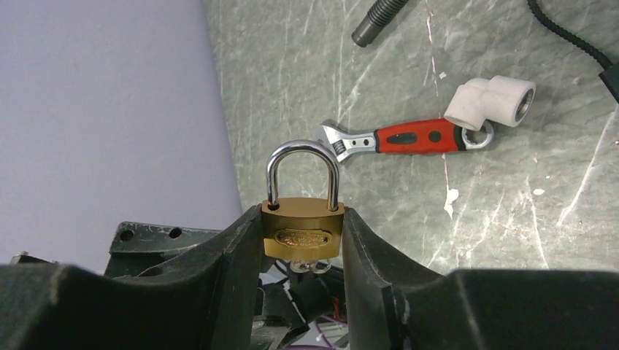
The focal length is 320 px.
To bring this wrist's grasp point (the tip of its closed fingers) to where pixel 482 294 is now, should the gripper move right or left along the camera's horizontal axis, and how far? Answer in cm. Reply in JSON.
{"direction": "right", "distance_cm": 2.2}

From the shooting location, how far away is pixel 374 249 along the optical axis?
9.1 centimetres

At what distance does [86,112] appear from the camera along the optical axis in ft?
1.86

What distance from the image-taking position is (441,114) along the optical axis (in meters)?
0.33

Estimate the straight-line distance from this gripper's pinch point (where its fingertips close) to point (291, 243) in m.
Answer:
0.02

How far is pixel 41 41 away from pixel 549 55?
2.371 feet

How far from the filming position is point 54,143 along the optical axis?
0.54 meters

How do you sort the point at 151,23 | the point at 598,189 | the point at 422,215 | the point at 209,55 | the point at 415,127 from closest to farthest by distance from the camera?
the point at 598,189 < the point at 415,127 < the point at 422,215 < the point at 151,23 < the point at 209,55

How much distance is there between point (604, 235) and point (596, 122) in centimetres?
9.1

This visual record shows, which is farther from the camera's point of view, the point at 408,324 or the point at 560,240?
the point at 560,240

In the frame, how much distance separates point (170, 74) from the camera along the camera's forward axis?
2.179 feet

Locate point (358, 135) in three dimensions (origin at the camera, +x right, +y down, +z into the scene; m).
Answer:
(0.056, -0.050, 0.411)

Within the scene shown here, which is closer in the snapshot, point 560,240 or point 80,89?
point 560,240

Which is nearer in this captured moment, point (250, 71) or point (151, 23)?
point (250, 71)

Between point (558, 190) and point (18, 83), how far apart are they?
0.75m

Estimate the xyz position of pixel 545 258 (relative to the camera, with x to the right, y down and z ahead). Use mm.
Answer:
(210, 77, 285)

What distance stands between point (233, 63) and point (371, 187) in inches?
15.88

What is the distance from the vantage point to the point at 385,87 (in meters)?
0.38

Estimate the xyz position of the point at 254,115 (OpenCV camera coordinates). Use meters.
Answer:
(-0.118, -0.113, 0.616)

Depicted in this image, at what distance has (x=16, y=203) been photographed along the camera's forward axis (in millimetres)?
505

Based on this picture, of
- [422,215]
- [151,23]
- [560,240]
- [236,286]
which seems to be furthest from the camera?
[151,23]

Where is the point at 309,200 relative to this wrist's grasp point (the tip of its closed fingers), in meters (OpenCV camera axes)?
(0.003, -0.005, 0.014)

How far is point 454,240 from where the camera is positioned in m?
0.35

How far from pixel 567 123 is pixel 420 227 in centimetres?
18.2

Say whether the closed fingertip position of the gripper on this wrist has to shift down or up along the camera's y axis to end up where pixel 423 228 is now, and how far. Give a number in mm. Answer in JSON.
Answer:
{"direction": "down", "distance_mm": 47}

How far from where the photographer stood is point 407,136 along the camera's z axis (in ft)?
1.15

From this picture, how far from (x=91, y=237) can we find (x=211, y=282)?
63.5 centimetres
